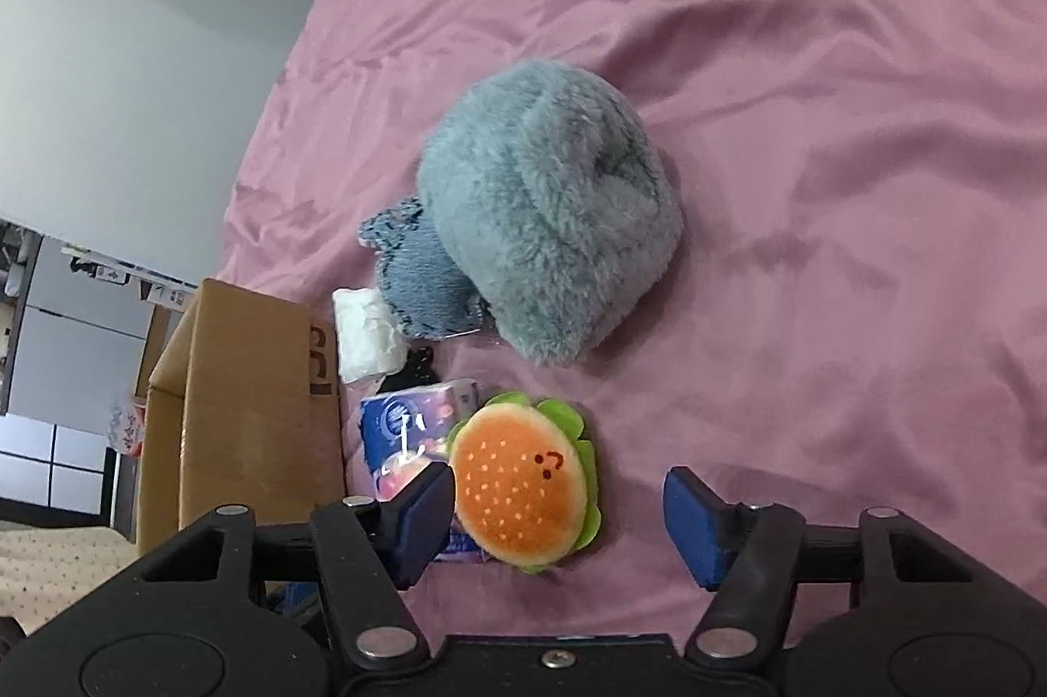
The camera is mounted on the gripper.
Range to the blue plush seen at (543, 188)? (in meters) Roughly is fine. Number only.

0.15

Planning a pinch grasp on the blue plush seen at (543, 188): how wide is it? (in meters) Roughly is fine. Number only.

0.08

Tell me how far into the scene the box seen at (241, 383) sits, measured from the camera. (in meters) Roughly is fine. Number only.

0.27

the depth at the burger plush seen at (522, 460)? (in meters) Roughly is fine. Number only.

0.18

